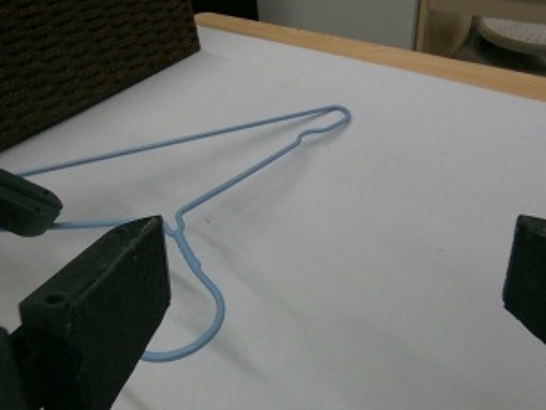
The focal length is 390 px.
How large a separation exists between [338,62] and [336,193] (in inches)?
8.97

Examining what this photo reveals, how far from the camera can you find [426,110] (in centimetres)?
36.2

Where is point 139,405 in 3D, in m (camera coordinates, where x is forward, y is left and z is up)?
(0.203, 0.068, -0.102)

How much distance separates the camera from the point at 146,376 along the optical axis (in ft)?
0.699

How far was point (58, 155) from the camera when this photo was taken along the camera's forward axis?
387 mm

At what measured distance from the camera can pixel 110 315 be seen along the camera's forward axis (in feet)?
0.234

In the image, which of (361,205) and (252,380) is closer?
(252,380)

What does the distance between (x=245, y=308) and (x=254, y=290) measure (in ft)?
0.043

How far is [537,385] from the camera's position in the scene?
17.8 centimetres

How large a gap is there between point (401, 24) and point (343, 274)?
4.600ft

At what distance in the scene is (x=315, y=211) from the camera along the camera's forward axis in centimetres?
28.6

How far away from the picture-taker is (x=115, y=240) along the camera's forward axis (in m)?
0.082

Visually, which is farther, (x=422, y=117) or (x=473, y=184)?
(x=422, y=117)

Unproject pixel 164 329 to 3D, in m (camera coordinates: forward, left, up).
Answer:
(0.233, 0.063, -0.073)

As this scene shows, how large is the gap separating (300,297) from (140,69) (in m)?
0.368

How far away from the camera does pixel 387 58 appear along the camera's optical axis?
0.482 meters

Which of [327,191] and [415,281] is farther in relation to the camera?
[327,191]
